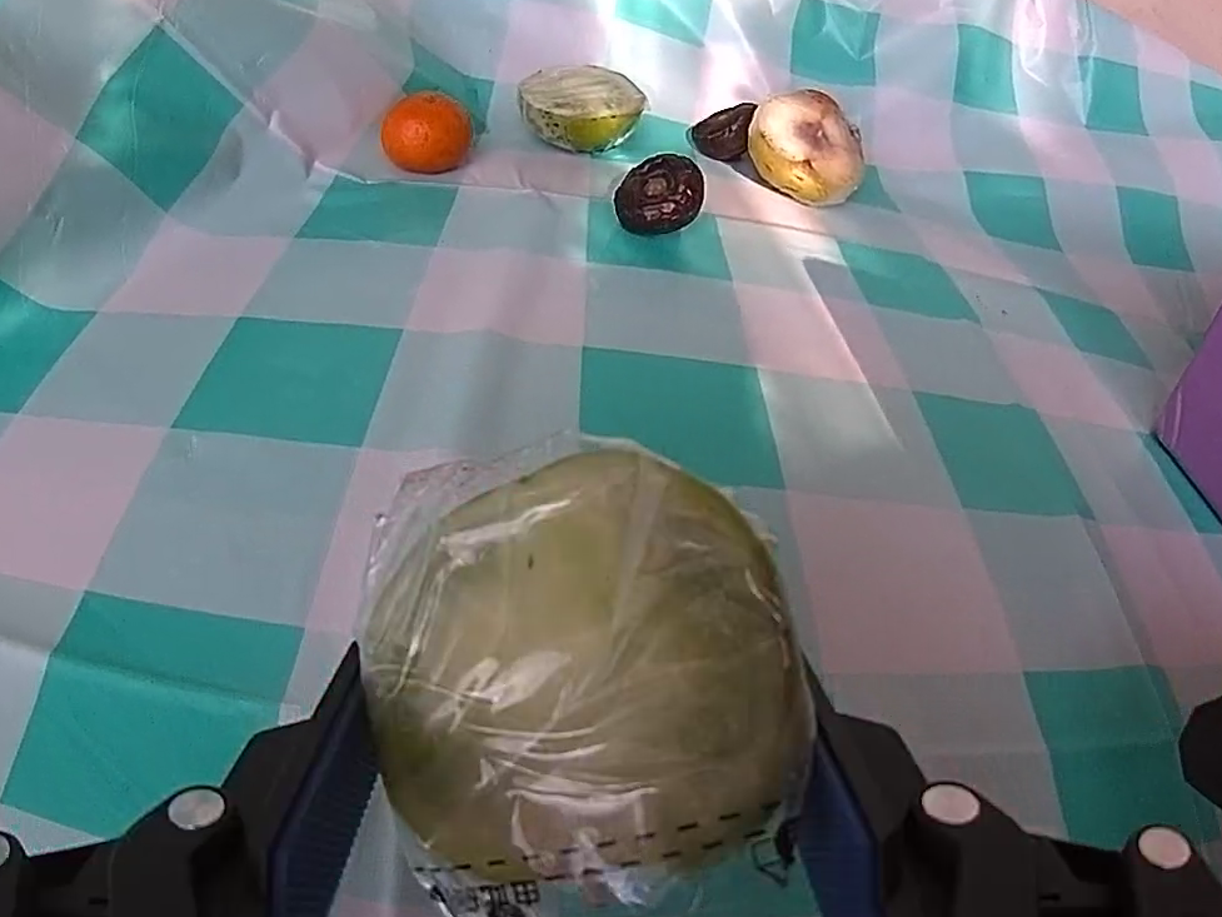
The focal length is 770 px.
the dark fruit @ x=659, y=194 grasp width:
3.6 centimeters
the green fruit @ x=577, y=109 range from camera:
34.0 centimeters
more distant: the dark fruit @ x=659, y=194 or the pale fruit @ x=806, y=148:
the pale fruit
